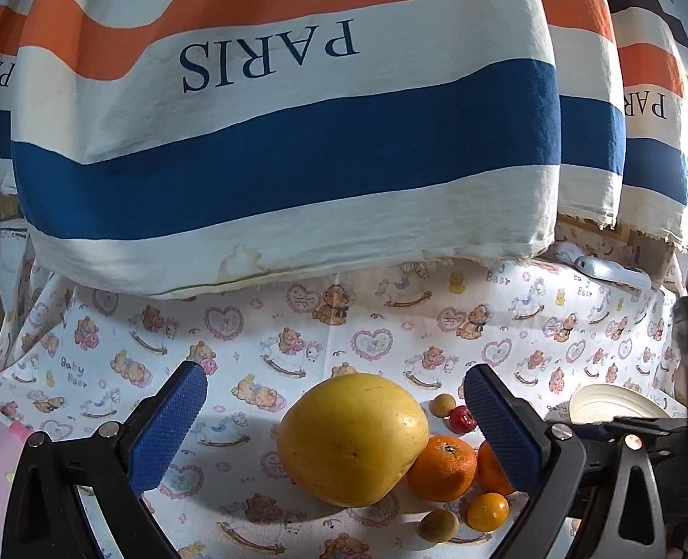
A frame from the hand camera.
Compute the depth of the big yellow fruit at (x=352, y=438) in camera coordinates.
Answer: 13.6 cm
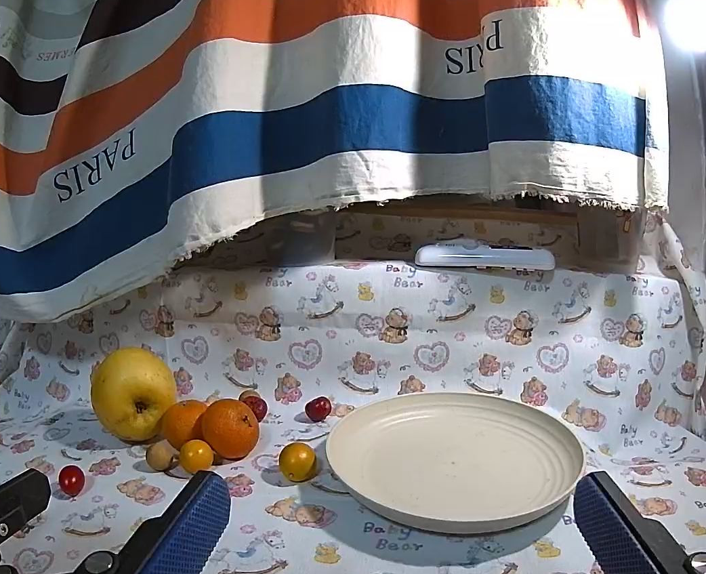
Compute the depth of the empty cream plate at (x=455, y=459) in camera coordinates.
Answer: 29.5 cm
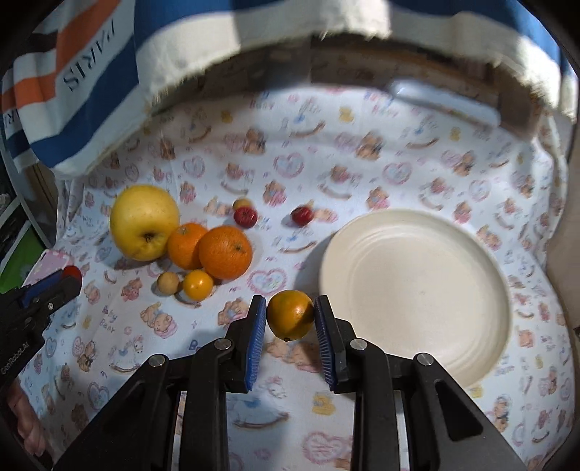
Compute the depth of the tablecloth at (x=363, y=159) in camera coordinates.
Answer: 23.3 cm
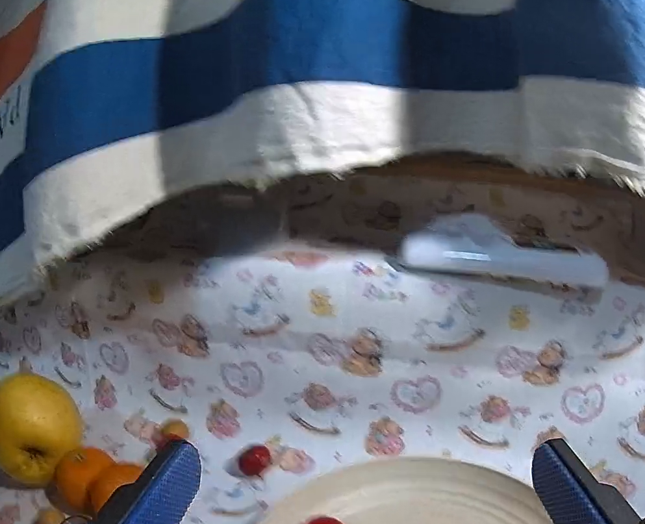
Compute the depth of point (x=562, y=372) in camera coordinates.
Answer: 24.0 cm
